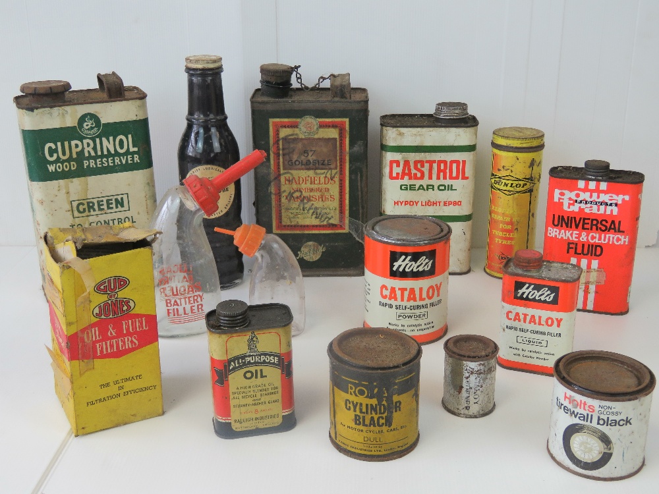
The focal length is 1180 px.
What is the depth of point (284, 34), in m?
1.24
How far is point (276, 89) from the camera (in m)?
1.19
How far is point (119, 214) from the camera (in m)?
1.16
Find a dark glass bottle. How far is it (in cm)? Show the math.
Pixel: (212, 160)
Edge pixels: (198, 55), (230, 286)
Apparent size = sqrt((230 - 198)^2 + (286 - 55)^2) = 233 px
True size: about 23.1 cm
Depth = focal length * true size / apparent size = 1180 * 23.1 / 233 = 117.0 cm
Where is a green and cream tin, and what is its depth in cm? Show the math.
Pixel: (86, 154)
Edge pixels: (66, 82), (106, 224)
Apparent size = sqrt((106 - 66)^2 + (224 - 82)^2) = 148 px
True size: about 14.2 cm
Depth = focal length * true size / apparent size = 1180 * 14.2 / 148 = 113.2 cm
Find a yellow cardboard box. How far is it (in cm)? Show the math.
Pixel: (104, 326)
Edge pixels: (94, 227), (110, 427)
Apparent size = sqrt((110 - 94)^2 + (427 - 227)^2) = 201 px
True size: about 16.3 cm
Depth = focal length * true size / apparent size = 1180 * 16.3 / 201 = 95.7 cm
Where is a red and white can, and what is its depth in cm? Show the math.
Pixel: (596, 230)
Edge pixels: (586, 162), (606, 313)
Apparent size = sqrt((606 - 586)^2 + (313 - 162)^2) = 152 px
True size: about 14.6 cm
Depth = focal length * true size / apparent size = 1180 * 14.6 / 152 = 113.3 cm
